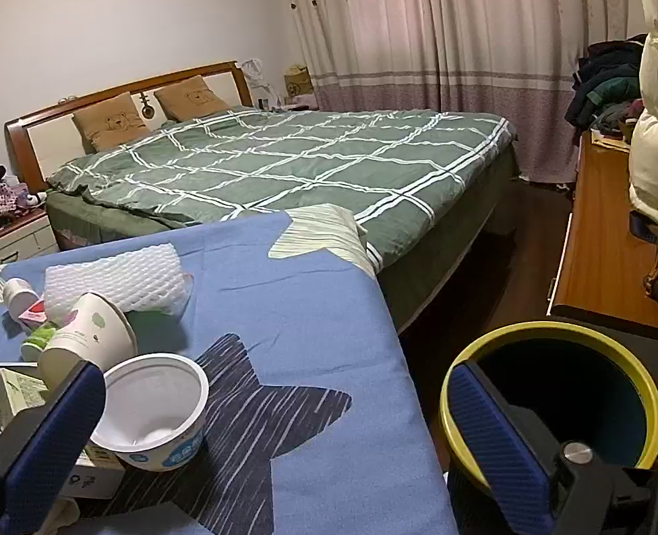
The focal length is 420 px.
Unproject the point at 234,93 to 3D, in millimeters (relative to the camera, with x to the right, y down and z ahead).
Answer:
(-740, -1406, 3078)

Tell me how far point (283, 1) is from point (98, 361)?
397.4 cm

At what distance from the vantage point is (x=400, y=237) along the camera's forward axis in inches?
40.13

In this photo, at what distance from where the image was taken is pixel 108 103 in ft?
7.28

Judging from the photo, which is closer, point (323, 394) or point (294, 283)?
point (323, 394)

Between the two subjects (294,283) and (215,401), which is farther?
(294,283)

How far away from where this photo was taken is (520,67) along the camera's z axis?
8.043 feet

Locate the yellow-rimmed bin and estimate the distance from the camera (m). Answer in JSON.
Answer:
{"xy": [549, 396], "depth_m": 0.432}

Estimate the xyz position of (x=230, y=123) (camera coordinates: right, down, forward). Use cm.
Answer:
(-65.1, -98.0, 263.8)

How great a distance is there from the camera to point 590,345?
39.3 cm

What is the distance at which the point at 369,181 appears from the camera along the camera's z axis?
4.260 feet

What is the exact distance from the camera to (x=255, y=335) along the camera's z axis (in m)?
0.39

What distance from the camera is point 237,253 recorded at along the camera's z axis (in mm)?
538

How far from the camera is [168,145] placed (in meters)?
2.21

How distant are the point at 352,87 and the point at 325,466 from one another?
3.47m

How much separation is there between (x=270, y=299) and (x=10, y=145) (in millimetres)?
2437

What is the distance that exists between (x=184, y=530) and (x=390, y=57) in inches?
133.34

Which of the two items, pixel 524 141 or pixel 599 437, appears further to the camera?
pixel 524 141
